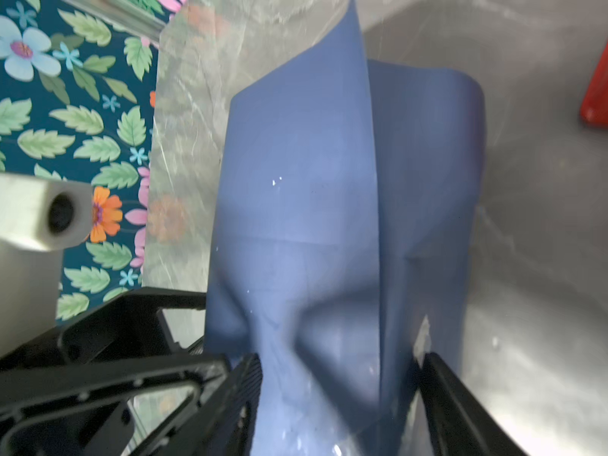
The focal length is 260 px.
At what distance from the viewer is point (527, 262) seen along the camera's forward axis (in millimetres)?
108

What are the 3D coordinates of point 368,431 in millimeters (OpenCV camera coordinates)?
(20, 59, 79)

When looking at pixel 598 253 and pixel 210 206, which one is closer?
pixel 598 253

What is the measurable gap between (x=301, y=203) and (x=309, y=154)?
18 millimetres

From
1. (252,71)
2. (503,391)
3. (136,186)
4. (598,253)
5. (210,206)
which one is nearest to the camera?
(598,253)

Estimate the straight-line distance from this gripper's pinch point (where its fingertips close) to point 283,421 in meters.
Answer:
0.04

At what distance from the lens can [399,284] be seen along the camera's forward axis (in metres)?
0.08

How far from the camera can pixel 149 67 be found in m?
0.62

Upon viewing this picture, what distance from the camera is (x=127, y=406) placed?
0.16 m

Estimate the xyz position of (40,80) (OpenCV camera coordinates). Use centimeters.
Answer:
(-46.4, -24.8, 52.0)

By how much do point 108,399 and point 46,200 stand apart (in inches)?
3.69

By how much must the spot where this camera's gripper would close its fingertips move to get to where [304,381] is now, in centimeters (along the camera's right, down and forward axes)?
(-1.2, 0.7, 0.5)

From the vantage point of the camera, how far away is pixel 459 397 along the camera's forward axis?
0.07 meters

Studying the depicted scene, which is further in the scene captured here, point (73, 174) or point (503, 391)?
point (73, 174)

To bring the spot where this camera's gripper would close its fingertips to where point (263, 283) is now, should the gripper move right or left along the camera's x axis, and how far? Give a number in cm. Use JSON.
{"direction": "left", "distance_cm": 3.0}

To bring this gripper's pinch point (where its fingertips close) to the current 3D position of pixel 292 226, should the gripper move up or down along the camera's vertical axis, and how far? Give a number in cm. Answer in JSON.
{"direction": "up", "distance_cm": 4.9}

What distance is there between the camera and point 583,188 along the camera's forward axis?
0.09 meters

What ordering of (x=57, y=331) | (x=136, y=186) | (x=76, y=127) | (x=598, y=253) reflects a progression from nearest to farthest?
(x=598, y=253), (x=57, y=331), (x=76, y=127), (x=136, y=186)

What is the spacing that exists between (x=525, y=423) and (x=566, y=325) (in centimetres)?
4.9

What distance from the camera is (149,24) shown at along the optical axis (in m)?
0.58

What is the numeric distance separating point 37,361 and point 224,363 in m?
0.08

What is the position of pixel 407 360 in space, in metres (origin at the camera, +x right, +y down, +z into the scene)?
(0.034, 0.040, 0.080)

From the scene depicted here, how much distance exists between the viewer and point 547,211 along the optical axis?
0.10m

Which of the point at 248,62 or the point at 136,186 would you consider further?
the point at 136,186

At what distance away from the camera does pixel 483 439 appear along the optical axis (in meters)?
0.06

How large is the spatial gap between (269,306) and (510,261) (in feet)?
0.38

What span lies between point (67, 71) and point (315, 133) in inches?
26.50
